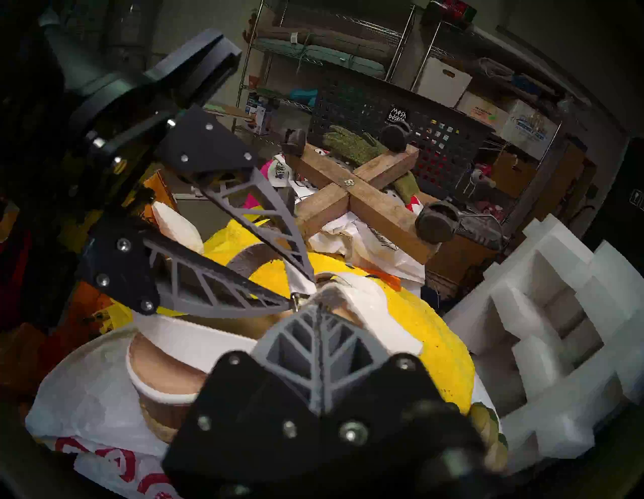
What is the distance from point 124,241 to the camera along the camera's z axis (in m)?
0.085

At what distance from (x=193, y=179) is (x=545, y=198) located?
9.808 ft

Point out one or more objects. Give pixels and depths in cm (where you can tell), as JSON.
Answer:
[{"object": "wooden cross", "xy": [352, 196], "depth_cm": 37.4}, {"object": "yellow cloth", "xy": [435, 330], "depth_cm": 30.6}, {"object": "shoe", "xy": [162, 361], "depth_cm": 10.7}, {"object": "white plastic bag", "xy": [87, 393]}]

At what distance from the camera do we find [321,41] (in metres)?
1.735

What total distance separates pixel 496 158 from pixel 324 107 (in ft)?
5.889

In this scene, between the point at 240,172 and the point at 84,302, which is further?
the point at 84,302

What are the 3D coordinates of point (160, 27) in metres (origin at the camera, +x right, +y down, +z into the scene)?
(-1.874, -2.556, 2.244)

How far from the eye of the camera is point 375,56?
169.9 centimetres

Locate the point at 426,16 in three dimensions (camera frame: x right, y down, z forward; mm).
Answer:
(830, -1738, 1527)

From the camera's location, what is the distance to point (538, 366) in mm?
571

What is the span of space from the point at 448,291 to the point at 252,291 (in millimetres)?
2001

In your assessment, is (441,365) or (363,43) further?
(363,43)

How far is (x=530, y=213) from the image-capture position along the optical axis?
2.110m

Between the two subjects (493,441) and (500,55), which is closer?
(493,441)

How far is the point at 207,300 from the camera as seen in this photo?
0.337 feet

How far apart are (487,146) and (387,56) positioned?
1049mm

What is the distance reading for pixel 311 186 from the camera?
0.461m

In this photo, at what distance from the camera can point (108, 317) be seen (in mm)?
205
